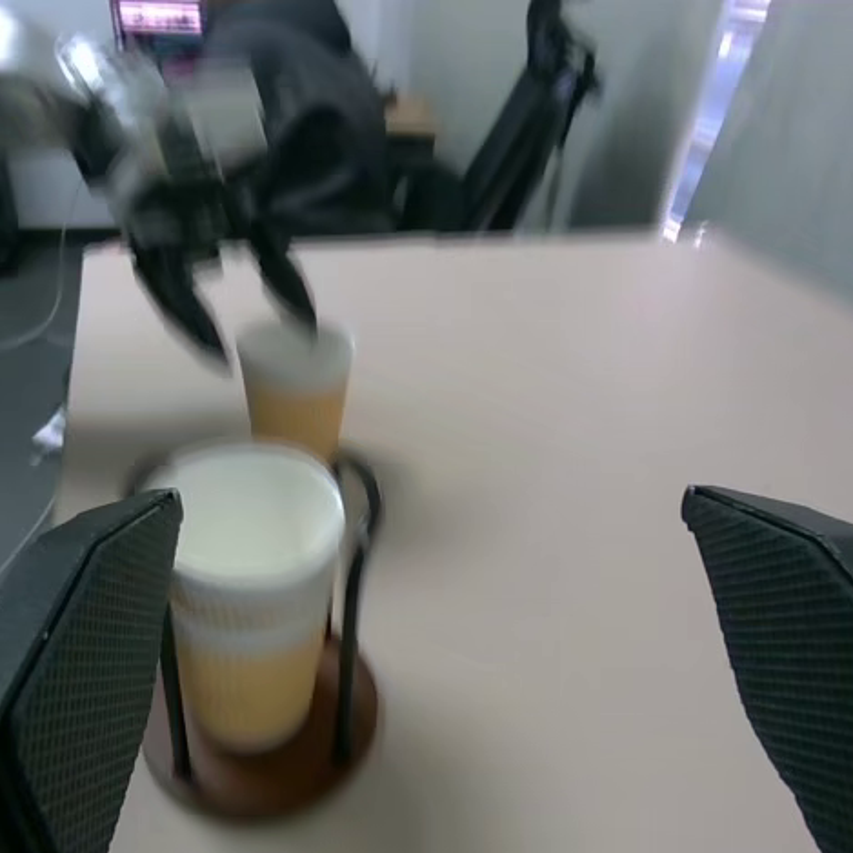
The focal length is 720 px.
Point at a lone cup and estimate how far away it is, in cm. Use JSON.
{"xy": [295, 391], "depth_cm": 40.8}
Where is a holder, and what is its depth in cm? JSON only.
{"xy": [262, 764], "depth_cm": 28.6}
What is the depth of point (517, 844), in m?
0.27
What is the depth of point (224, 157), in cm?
34.2
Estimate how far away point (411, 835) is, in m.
0.27
